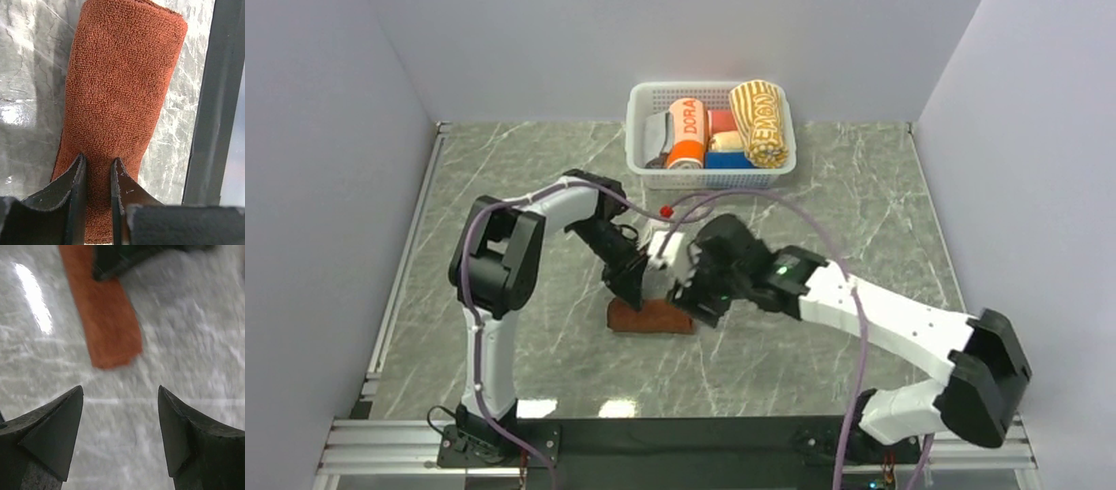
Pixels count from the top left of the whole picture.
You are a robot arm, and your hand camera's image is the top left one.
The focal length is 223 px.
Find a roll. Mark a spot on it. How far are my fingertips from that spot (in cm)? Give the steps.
Where the fingertips would meet: at (100, 160), depth ≈ 14.9 cm
Roll: at (122, 93), depth ≈ 12.9 cm
Ahead = object depth − fingertip depth = 12.9 − 14.9 = -2.0 cm
Right of the fingertips ≈ 1.3 cm
Down from the fingertips ≈ -4.1 cm
Straight-line distance = √(ahead² + right² + down²) = √((-2.0)² + 1.3² + (-4.1)²) = 4.7 cm
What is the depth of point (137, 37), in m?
0.121
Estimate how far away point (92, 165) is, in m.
0.138
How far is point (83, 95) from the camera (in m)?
0.127
